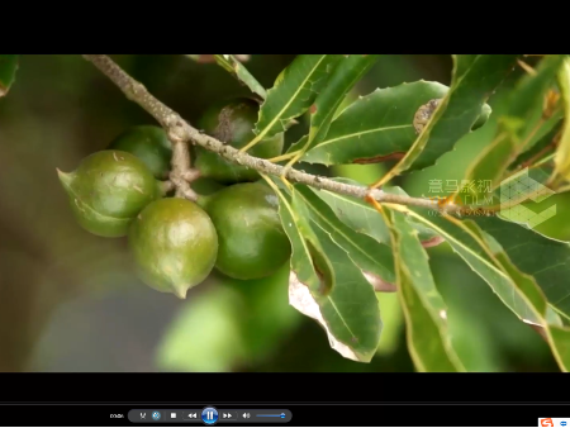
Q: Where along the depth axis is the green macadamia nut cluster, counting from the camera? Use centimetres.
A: Roughly 26.1 centimeters
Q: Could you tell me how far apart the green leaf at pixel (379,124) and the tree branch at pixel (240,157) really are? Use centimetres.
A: Roughly 4.7 centimeters
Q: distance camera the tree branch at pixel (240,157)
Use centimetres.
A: Roughly 27.0 centimeters
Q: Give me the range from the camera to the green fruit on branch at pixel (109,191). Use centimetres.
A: Roughly 26.9 centimeters
